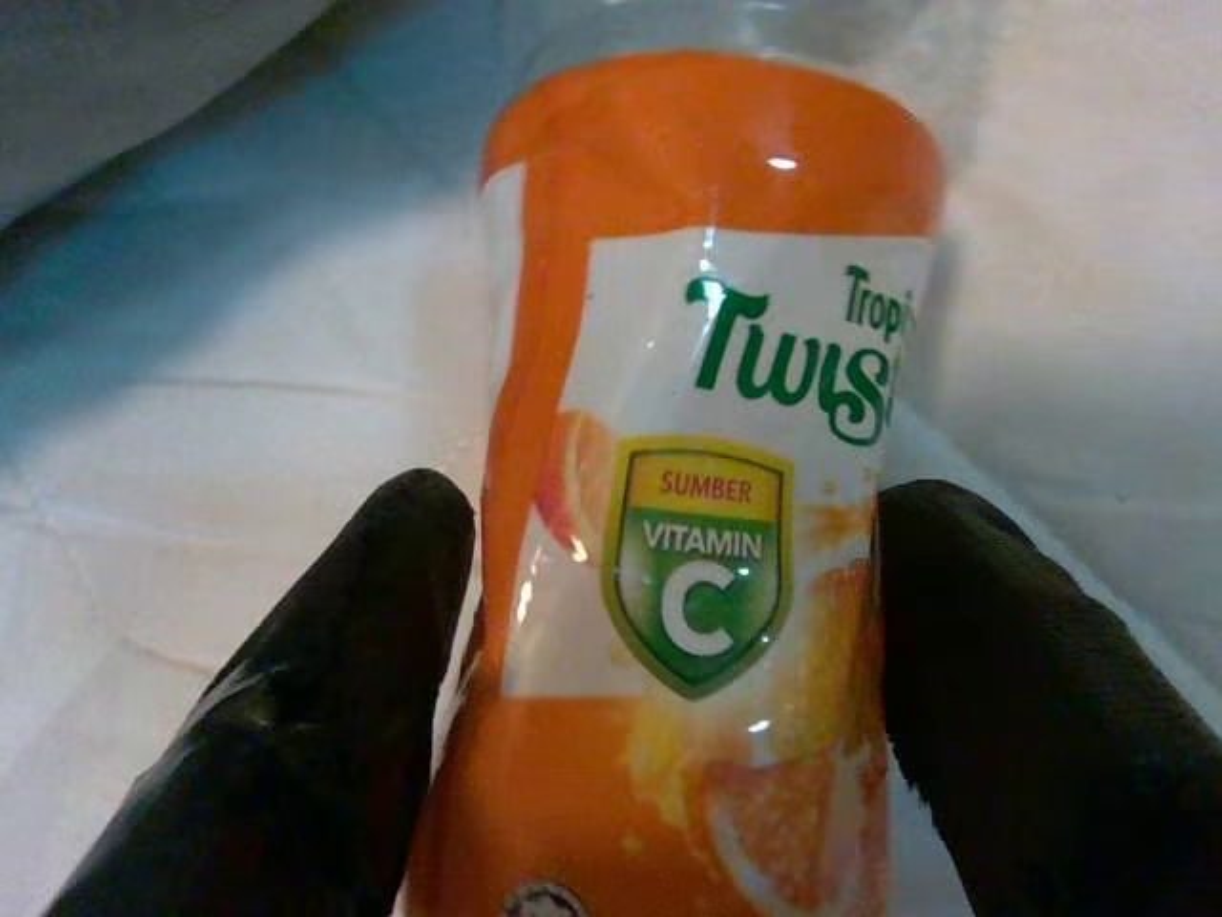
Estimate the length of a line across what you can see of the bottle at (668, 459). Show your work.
Physical span: about 4.0 cm
Endpoints: (491, 445), (877, 476)
Span in pixels = sqrt((877 - 491)^2 + (476 - 445)^2) = 387 px
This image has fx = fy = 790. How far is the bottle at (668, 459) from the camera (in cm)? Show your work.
Distance from the camera = focal length * physical span / span in pixels = 790 * 4.0 / 387 = 8.2 cm
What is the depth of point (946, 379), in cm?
11.4
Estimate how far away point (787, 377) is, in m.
0.07
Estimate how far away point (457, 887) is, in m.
0.07
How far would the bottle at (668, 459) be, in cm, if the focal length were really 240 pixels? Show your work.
Distance from the camera = focal length * physical span / span in pixels = 240 * 4.0 / 387 = 2.5 cm
